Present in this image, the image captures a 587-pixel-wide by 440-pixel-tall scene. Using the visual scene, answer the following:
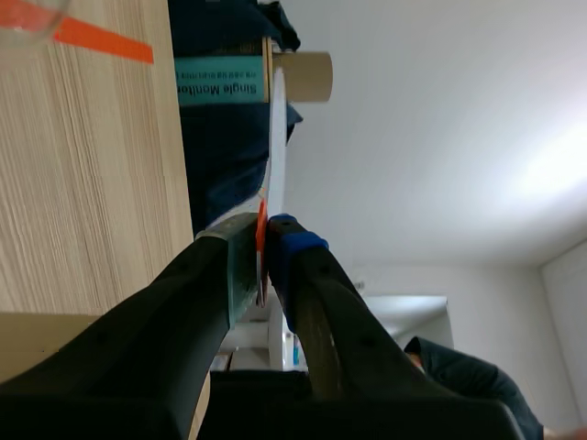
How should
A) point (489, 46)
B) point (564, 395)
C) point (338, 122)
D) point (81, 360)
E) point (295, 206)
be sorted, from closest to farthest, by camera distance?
point (81, 360) < point (489, 46) < point (338, 122) < point (295, 206) < point (564, 395)

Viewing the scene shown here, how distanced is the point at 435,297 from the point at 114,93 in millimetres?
2469

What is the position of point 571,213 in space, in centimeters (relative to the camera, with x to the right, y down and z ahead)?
(136.7, -2.5, 177.5)

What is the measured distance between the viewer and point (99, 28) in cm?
29.9

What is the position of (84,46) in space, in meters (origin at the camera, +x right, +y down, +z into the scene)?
(-0.171, -0.137, 0.281)

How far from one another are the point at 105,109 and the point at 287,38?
366 millimetres

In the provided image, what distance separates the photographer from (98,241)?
11.85 inches

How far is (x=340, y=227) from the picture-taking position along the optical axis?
6.704ft

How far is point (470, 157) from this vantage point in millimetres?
1443

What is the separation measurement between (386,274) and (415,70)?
66.40 inches

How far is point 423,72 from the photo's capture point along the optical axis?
1.11 meters

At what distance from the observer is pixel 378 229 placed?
2044mm

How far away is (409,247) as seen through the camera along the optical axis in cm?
223.9

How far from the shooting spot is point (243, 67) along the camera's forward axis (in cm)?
53.3

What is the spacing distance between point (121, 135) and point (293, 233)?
0.958 ft

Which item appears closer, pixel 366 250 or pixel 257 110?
pixel 257 110

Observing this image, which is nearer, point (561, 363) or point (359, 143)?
point (359, 143)

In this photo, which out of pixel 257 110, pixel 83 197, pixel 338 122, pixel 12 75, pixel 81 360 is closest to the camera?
pixel 81 360

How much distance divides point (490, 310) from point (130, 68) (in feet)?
8.47

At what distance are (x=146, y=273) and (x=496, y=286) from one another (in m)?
2.55

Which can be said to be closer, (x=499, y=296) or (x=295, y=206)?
(x=295, y=206)

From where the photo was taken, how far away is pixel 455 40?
3.314 ft

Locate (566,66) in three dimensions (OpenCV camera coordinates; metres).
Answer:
(0.798, -0.453, 1.056)
